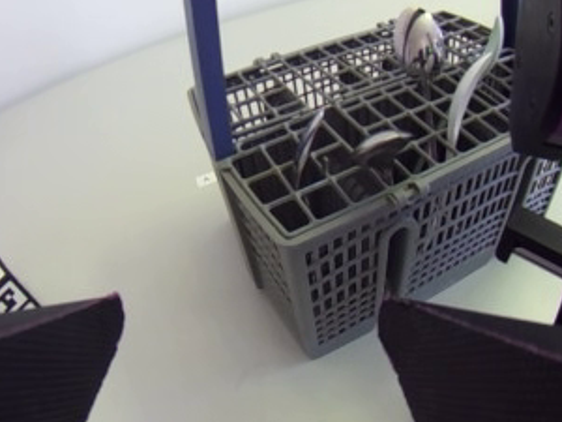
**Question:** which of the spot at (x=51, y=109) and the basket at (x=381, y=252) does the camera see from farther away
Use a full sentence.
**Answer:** Of the two, the spot at (x=51, y=109) and the basket at (x=381, y=252), the farther is the spot at (x=51, y=109).

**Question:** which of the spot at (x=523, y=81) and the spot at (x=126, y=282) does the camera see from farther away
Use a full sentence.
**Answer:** Of the two, the spot at (x=523, y=81) and the spot at (x=126, y=282), the farther is the spot at (x=126, y=282).

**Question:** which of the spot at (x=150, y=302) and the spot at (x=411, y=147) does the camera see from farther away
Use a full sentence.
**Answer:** Of the two, the spot at (x=150, y=302) and the spot at (x=411, y=147), the farther is the spot at (x=150, y=302).

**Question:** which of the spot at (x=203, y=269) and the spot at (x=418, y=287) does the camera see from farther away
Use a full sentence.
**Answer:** Of the two, the spot at (x=203, y=269) and the spot at (x=418, y=287), the farther is the spot at (x=203, y=269).

